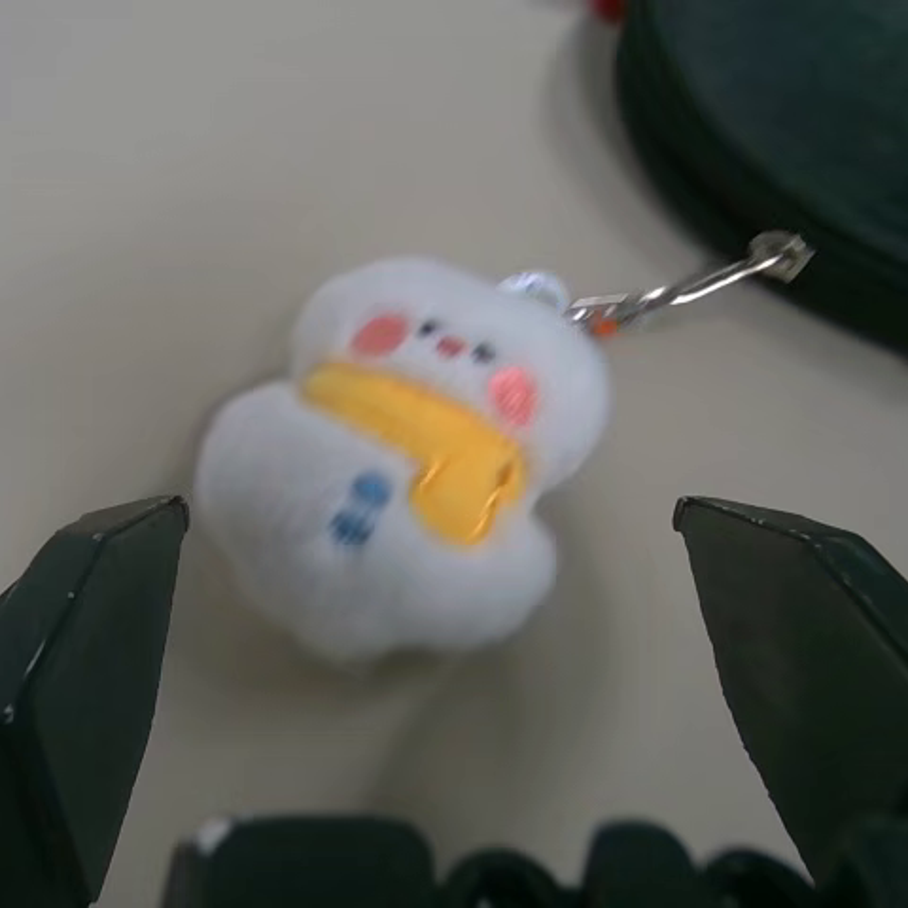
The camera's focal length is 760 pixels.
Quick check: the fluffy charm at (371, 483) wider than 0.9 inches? yes
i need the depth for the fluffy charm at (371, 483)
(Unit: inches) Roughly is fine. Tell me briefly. Depth: 4 inches.
